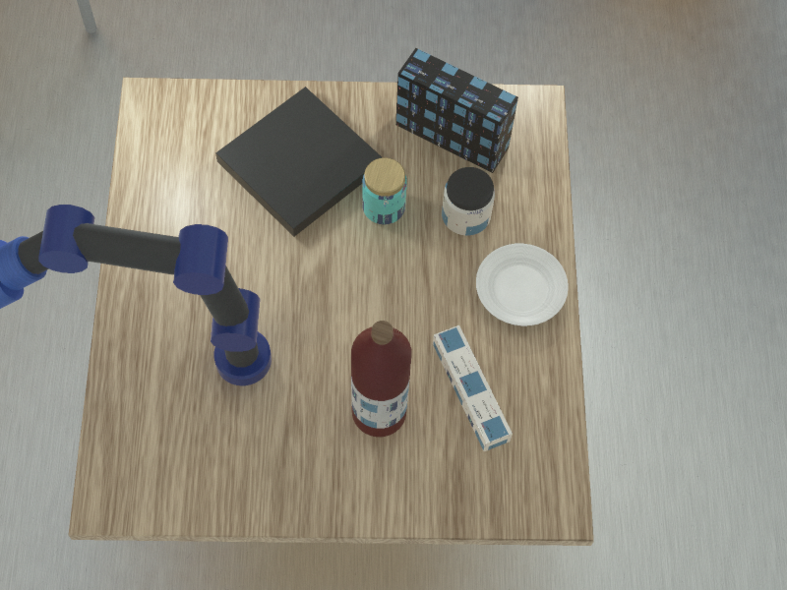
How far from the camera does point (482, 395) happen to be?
204.4 centimetres

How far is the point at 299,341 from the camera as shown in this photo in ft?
6.956

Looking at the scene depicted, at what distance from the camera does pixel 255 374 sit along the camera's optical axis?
2.057 meters

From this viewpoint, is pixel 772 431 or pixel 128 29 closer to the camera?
pixel 772 431

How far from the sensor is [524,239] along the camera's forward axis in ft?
7.269

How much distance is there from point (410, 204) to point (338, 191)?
128mm

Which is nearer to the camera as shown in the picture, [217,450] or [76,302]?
[217,450]

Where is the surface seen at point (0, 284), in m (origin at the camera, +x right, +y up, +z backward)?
(-0.569, 0.015, -1.866)

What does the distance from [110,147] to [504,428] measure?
4.697 ft

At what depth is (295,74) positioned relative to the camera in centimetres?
314.2

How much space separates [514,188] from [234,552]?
957 mm

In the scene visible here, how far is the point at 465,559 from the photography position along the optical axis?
262.1cm

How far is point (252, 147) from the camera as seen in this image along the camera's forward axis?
7.378 feet

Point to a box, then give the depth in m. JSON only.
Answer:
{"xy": [471, 388], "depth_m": 2.049}

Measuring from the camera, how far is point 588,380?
2802mm

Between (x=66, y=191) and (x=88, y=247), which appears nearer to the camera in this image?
(x=88, y=247)

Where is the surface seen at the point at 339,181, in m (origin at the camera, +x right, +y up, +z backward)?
(-0.092, 0.196, -2.223)

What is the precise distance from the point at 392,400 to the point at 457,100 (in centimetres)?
54.4
